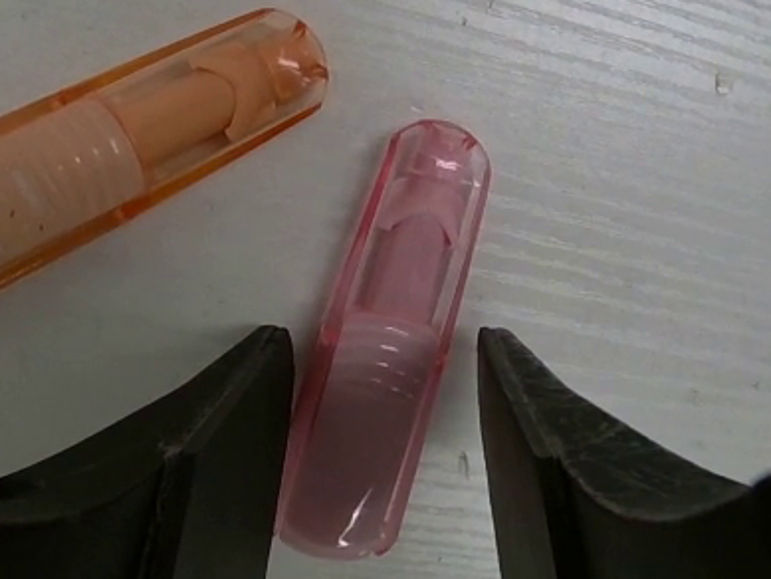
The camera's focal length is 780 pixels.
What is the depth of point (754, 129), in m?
0.161
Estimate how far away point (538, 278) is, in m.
0.159
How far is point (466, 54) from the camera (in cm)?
15.0
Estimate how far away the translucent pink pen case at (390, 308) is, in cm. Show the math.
Physical size ≈ 8.7 cm
Edge pixels: (324, 555), (442, 121)
Size in the image = √((442 − 324)² + (555 − 121)²) = 450 px
Distance = focal length × physical size / size in the image = 780 × 8.7 / 450 = 15.1 cm
